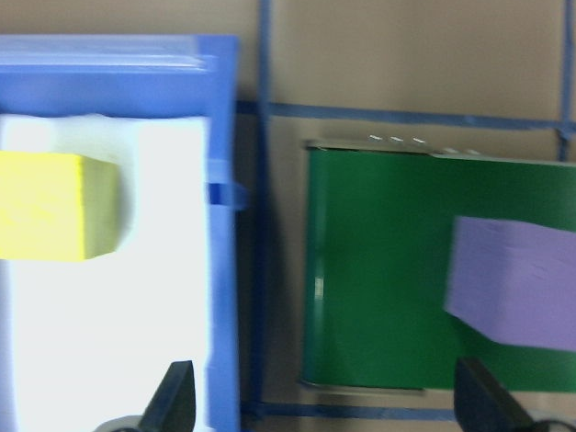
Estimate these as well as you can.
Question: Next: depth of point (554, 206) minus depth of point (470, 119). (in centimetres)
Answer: Roughly -5.2 cm.

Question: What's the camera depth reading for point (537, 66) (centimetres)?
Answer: Roughly 33.2 cm.

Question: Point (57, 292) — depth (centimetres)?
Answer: Roughly 29.4 cm.

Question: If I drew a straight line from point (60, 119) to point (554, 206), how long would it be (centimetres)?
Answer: Roughly 34.4 cm.

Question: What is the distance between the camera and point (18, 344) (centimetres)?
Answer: Roughly 29.4 cm.

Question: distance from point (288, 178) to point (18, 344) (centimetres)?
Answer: Roughly 22.4 cm.

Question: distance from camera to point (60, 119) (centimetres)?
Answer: Roughly 30.1 cm.

